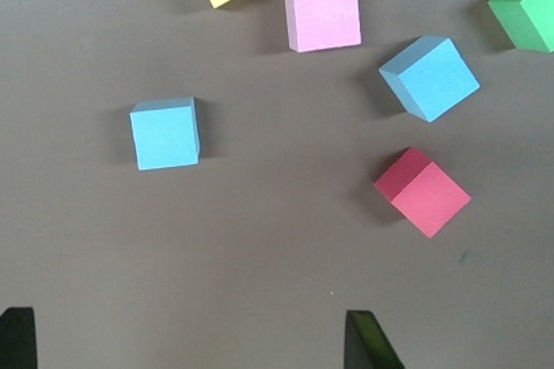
Operator: Which side of the image has the green cube at (549, 3) in it, left or right?
(1) right
(2) left
Robot: (1)
Operator: Rejecting the object shown lower in the frame, which of the pink block at (322, 12) or the light blue block at (428, 75) would be chosen?
(1) the pink block
(2) the light blue block
Robot: (1)
Operator: If this photo were flipped left-to-right, on which side would the light blue block at (428, 75) appear, left or right?
(1) right
(2) left
Robot: (2)
Operator: With y measured downward from the top of the image, whose center has the lower y number, the pink block at (322, 12) or the light blue block at (428, 75)?
(1) the light blue block
(2) the pink block
Robot: (2)
Operator: Using column numbers that increase to the right, is the column of the green cube at (549, 3) the bigger number compared with the pink block at (322, 12)?
(1) yes
(2) no
Robot: (1)
Operator: If you number the objects in this photo along a horizontal line so that the light blue block at (428, 75) gets a larger number than the pink block at (322, 12), do you start counting from the right or left?
(1) left
(2) right
Robot: (1)
